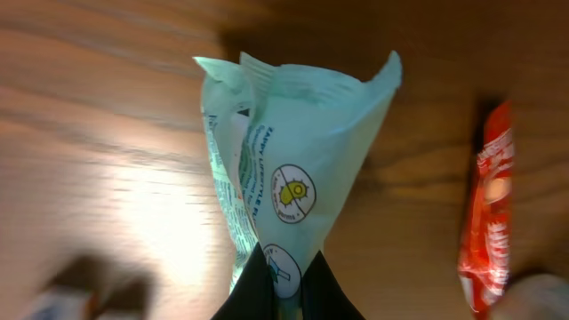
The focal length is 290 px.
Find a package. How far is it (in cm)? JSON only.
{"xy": [484, 248], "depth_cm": 18.7}
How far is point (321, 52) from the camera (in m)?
0.137
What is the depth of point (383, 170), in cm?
16.5
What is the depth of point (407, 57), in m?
0.143
